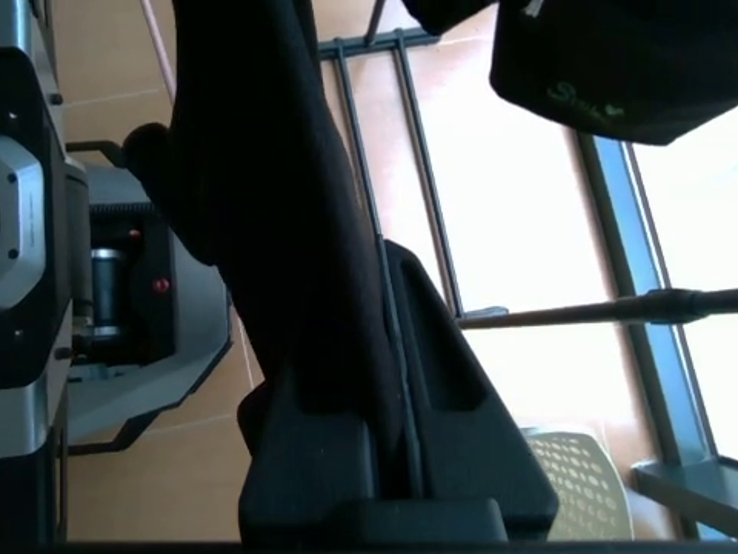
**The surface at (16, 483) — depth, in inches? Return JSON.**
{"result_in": 12.7}

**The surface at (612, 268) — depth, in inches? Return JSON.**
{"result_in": 50.1}

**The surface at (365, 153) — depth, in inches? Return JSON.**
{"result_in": 48.6}

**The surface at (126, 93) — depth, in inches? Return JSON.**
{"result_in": 43.4}

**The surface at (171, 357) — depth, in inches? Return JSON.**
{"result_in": 34.9}

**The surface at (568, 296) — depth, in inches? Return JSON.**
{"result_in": 49.0}

